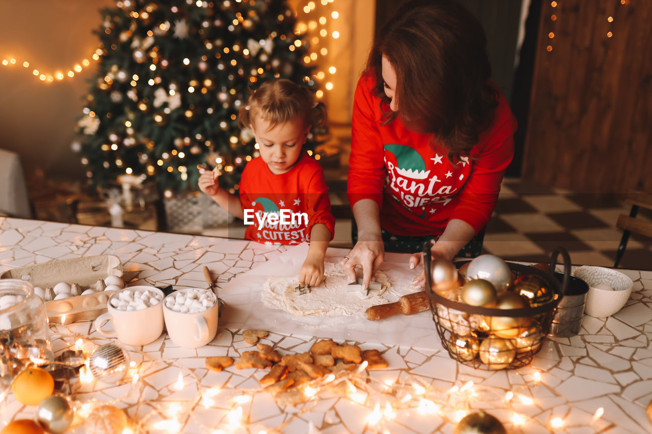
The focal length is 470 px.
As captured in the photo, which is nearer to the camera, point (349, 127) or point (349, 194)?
point (349, 194)

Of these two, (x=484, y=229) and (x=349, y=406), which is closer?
(x=349, y=406)

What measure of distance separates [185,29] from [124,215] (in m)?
1.38

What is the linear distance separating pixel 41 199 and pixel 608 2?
180 inches

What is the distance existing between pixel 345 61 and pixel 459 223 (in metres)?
3.62

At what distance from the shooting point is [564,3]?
3906mm

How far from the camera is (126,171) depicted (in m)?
3.11

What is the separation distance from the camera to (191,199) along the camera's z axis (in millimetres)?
3252

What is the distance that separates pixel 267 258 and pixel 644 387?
0.87m

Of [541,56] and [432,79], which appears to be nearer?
[432,79]

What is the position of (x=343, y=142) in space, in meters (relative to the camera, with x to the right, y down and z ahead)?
(0.18, -0.77, 4.90)

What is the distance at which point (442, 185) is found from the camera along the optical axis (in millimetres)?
1430

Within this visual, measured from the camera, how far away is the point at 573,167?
165 inches

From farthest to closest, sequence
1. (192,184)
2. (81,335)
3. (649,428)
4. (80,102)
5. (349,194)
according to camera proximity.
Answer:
1. (80,102)
2. (192,184)
3. (349,194)
4. (81,335)
5. (649,428)

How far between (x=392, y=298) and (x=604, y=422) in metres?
0.46

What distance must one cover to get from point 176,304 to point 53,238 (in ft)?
2.35

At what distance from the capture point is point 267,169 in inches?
63.1

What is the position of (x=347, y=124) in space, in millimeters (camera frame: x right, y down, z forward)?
(217, -951, 4855)

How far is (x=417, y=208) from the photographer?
1.56 m

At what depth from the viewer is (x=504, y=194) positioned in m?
4.18

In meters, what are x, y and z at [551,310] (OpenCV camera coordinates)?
(0.38, 0.16, 0.80)

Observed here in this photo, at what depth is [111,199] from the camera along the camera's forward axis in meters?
3.33

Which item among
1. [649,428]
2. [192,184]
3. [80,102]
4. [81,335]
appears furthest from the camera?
[80,102]
